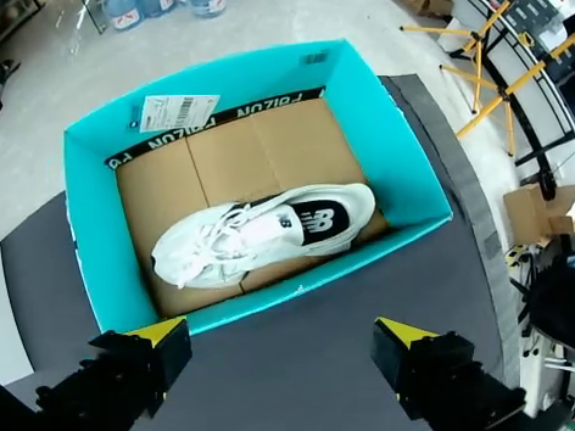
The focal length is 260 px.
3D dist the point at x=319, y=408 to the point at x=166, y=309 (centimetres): 29.3
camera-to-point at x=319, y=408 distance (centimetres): 32.9
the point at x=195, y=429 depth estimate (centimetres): 29.6
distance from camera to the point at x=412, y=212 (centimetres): 32.5
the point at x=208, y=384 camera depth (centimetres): 32.0
